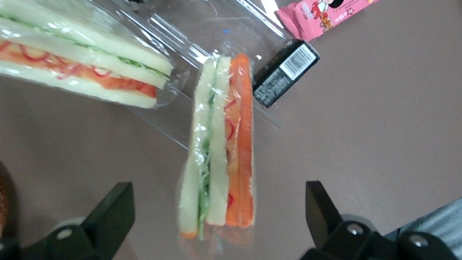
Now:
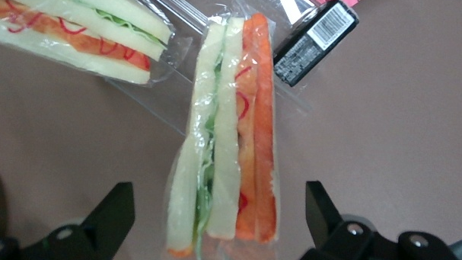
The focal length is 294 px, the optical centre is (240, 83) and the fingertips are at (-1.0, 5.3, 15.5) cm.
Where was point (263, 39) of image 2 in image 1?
[245, 76]
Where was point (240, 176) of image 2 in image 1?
[228, 182]
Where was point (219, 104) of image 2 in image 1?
[213, 129]
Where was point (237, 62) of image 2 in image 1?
[225, 96]
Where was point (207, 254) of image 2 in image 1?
[206, 236]
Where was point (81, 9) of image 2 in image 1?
[108, 58]
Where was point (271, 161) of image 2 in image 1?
[250, 171]
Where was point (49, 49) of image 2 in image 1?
[84, 88]
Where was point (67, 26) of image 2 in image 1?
[98, 71]
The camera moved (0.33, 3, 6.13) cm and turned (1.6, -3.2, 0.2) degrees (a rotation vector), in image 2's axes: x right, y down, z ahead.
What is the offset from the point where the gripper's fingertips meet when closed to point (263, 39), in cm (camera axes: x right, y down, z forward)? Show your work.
Match in image 1: (245, 76)
Lens distortion: small
Without the rotation = (245, 76) rotated by (-1.6, 3.2, -0.2) degrees = (261, 84)
Disparity in y = 84 − 39 = 45 px
Pixels from centre = 84 − 83 = 1 px
Depth = (focal length × move down − pixels from centre × move ahead) ÷ disparity = (294 × 3 − 1 × 6.13) ÷ 45 = (882 − 6.13) ÷ 45 = 875.87 ÷ 45 = 19.5 cm
Right of the camera = (x − centre x) × depth ÷ focal length = (263 − 240) × 19.5 ÷ 294 = 1.5 cm
Down from the camera = (y − centre y) × depth ÷ focal length = (39 − 83) × 19.5 ÷ 294 = -2.9 cm
Offset = (right, down, depth) − fingertips = (1.5, -2.9, 19.5) − (-1.0, 5.3, 15.5) = (2.5, -8.2, 4.0) cm
Between the fingers? no
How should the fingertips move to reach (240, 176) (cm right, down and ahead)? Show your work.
Match in image 1: (228, 182)
Lens distortion: small
Without the rotation = (228, 182) rotated by (-1.6, 3.2, -0.2) degrees = (245, 191)
Disparity in y = 191 − 176 = 15 px
Pixels from centre = 191 − 83 = 108 px
Depth = (focal length × move down − pixels from centre × move ahead) ÷ disparity = (294 × 3 − 108 × 6.13) ÷ 15 = (882 − 662.04) ÷ 15 = 219.96 ÷ 15 = 14.7 cm
Right of the camera = (x − centre x) × depth ÷ focal length = (240 − 240) × 14.7 ÷ 294 = 0.0 cm
Down from the camera = (y − centre y) × depth ÷ focal length = (176 − 83) × 14.7 ÷ 294 = 4.6 cm
Offset = (right, down, depth) − fingertips = (0.0, 4.6, 14.7) − (-1.0, 5.3, 15.5) = (1.0, -0.7, -0.8) cm
Between the fingers? yes
